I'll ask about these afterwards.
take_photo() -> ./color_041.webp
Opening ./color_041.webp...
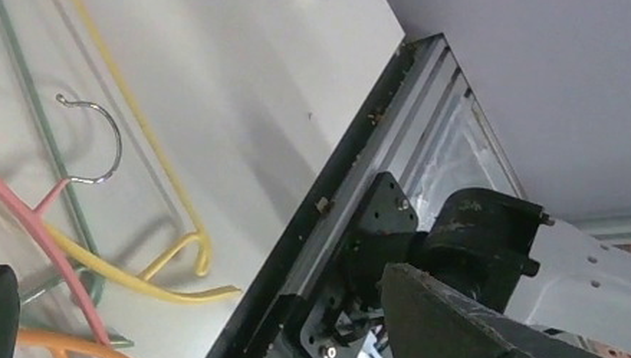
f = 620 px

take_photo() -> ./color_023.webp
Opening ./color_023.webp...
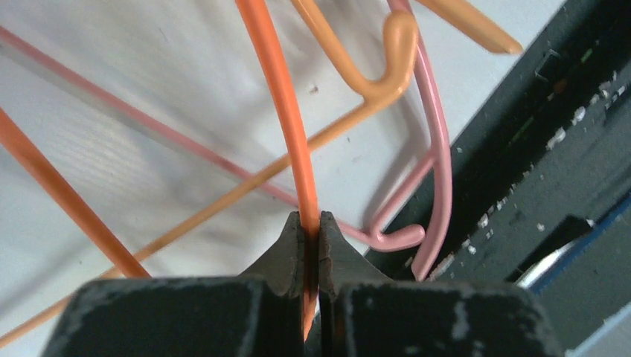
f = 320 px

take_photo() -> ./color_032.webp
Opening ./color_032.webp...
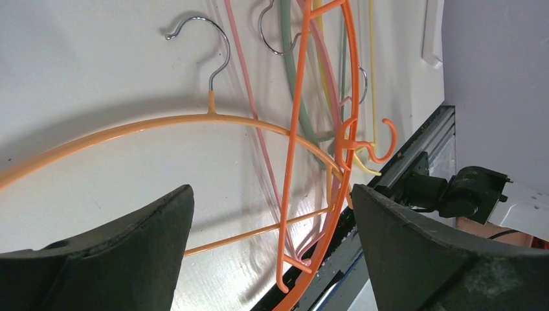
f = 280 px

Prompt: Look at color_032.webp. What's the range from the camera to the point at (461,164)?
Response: 771 millimetres

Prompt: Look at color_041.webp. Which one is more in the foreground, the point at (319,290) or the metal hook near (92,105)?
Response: the metal hook near (92,105)

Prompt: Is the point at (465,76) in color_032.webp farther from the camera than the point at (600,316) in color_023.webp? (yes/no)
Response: yes

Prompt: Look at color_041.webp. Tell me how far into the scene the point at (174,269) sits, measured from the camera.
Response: 406 millimetres

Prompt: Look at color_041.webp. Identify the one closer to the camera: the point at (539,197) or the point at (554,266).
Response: the point at (554,266)

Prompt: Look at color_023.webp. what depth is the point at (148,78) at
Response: 132 millimetres

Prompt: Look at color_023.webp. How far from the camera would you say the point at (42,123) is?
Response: 135 millimetres

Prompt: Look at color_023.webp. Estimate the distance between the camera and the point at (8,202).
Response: 145 millimetres

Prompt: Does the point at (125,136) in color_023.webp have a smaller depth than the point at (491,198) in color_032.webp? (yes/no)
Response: yes

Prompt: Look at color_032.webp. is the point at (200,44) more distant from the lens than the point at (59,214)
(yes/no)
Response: yes

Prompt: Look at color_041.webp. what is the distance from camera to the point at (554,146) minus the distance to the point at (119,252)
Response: 403 millimetres

